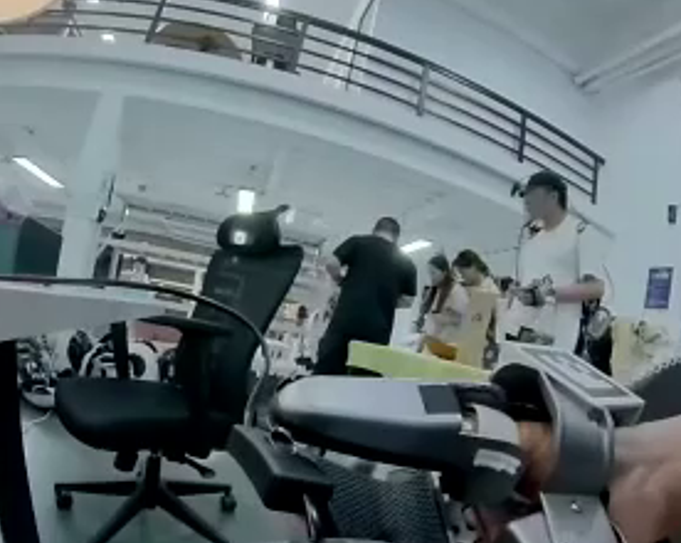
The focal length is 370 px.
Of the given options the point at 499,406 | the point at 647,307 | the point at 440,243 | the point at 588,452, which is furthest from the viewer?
the point at 440,243

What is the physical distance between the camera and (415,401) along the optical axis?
14.8cm

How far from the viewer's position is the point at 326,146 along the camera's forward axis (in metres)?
3.328

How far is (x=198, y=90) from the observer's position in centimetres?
284.5

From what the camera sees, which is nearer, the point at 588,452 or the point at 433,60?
the point at 588,452

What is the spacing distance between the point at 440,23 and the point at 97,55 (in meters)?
3.457

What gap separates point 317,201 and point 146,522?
4291mm

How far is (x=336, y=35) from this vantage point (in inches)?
142.07

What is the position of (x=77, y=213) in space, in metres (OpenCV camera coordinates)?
(-1.976, -0.527, 2.498)

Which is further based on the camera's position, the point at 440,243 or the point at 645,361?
the point at 440,243

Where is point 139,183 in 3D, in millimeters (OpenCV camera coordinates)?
(-1597, -764, 2807)

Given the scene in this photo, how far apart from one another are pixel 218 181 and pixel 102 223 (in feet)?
7.414

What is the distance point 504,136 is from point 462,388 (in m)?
4.469

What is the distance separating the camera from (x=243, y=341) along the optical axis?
41.20 inches

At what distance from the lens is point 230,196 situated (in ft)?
16.284

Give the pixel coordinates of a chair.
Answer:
(171, 386)

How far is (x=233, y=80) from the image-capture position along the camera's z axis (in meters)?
2.884

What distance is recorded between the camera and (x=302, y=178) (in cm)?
429.9
